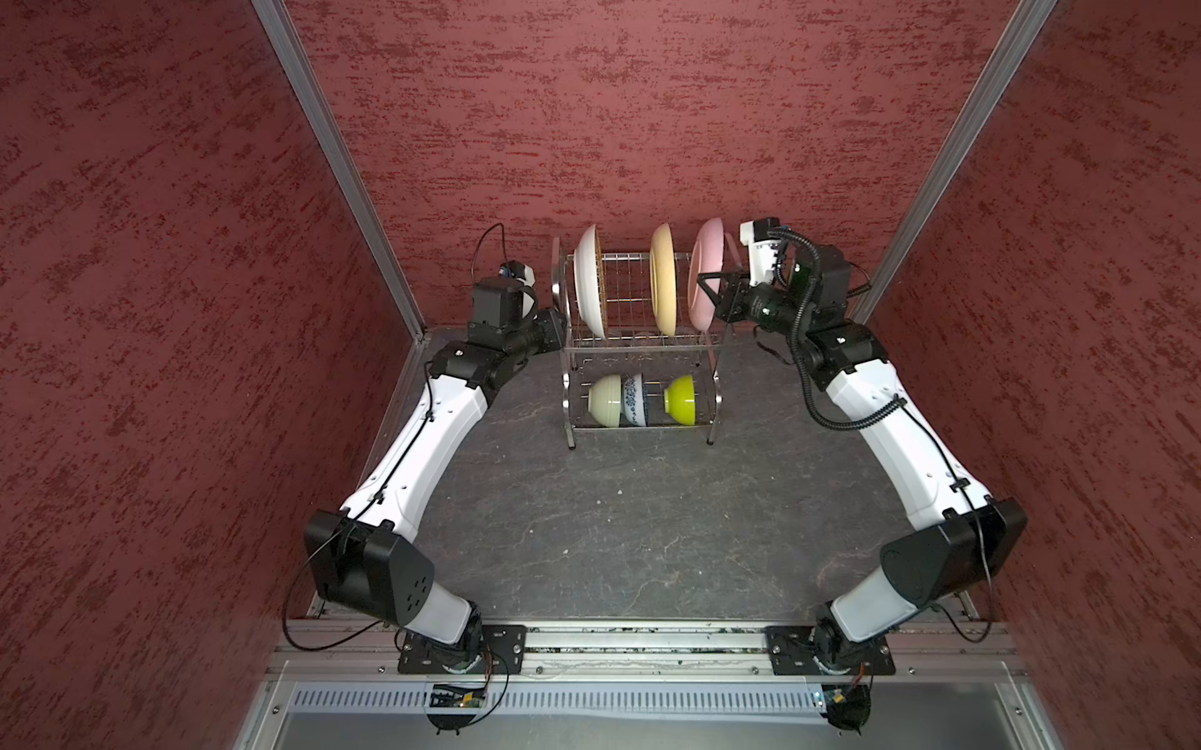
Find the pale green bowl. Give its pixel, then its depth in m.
(605, 392), 0.918 m
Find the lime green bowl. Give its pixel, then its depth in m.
(680, 393), 0.951 m
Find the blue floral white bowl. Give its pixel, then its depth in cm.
(634, 404), 91.5 cm
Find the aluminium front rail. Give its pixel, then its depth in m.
(573, 668), 0.745 m
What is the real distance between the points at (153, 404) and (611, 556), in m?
0.706
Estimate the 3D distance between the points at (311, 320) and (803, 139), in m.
0.990
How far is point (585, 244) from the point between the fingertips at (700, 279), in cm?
19.7
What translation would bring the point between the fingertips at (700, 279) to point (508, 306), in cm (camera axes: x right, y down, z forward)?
-27.7, 6.4, -13.9
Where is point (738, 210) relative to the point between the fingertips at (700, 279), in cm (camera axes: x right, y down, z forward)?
13.0, -20.1, 25.6
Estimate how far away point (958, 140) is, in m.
0.856
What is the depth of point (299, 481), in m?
0.803
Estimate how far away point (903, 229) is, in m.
1.004
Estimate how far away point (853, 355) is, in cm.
52.7
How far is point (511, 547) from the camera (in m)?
0.868
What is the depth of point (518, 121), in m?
0.842
